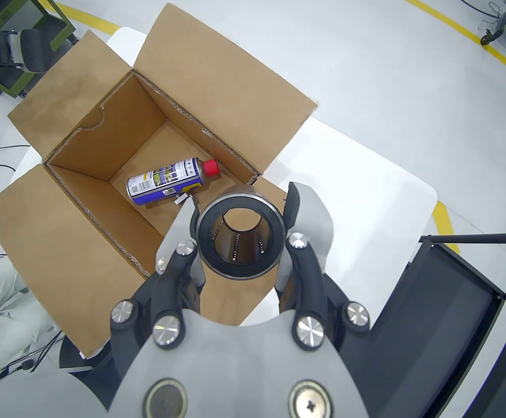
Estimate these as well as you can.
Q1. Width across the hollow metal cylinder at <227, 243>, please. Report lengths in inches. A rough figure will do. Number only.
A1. 2

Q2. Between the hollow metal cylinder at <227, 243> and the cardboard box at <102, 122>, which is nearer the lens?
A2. hollow metal cylinder

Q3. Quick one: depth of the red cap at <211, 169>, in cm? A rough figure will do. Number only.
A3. 40

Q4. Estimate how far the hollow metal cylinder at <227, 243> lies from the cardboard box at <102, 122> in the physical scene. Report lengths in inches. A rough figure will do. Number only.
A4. 15

